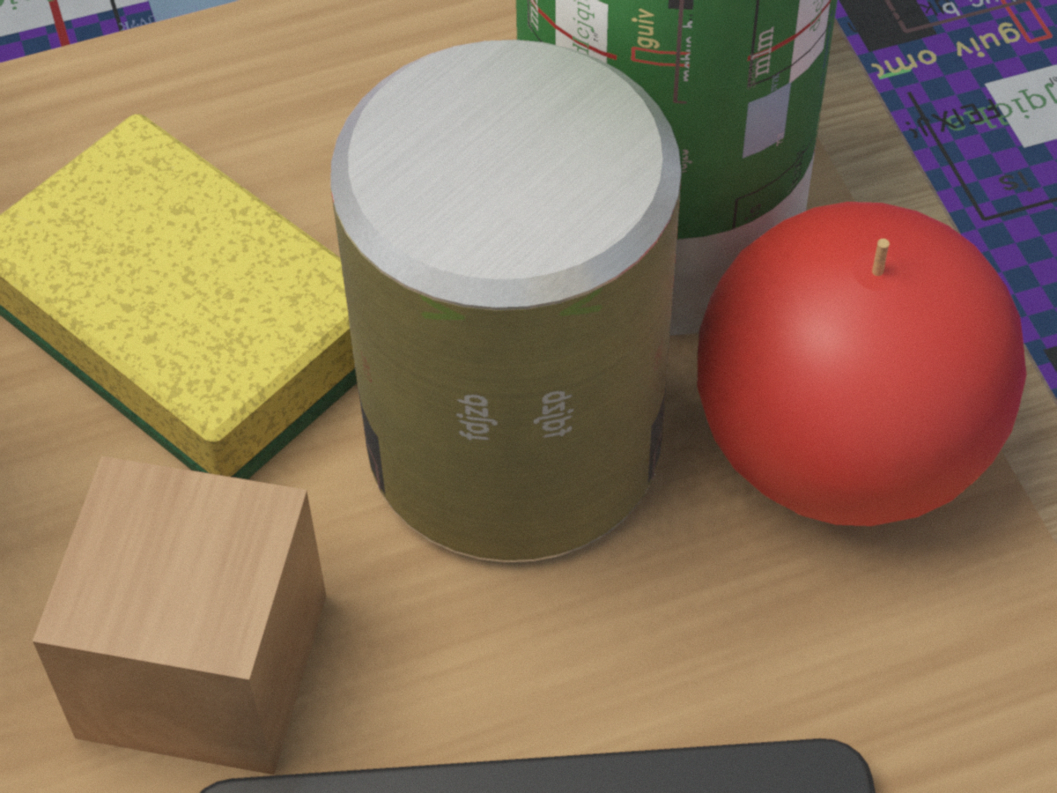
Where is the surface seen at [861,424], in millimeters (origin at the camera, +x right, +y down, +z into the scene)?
(74, 6, 468)

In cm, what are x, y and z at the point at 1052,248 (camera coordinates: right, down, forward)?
(34.7, -9.8, 140.2)

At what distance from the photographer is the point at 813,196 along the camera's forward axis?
0.579 meters

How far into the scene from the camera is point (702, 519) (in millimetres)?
521

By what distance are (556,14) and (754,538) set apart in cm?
13.7

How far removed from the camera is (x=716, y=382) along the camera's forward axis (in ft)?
1.602

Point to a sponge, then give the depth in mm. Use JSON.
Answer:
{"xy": [179, 300], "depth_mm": 527}

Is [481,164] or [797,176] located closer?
[481,164]

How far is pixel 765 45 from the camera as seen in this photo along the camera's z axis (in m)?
0.470

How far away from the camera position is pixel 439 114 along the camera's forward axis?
17.72 inches

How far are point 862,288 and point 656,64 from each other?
6.8 centimetres

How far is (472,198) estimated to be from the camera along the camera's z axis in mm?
437

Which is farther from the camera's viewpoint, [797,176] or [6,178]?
[6,178]

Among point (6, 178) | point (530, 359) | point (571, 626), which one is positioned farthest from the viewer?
point (6, 178)

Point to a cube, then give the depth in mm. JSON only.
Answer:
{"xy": [184, 614], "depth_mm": 453}

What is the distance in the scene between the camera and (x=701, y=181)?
1.649 ft

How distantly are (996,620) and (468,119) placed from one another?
176 millimetres

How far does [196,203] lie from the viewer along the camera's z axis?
54.5 centimetres

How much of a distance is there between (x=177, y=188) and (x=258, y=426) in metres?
0.073
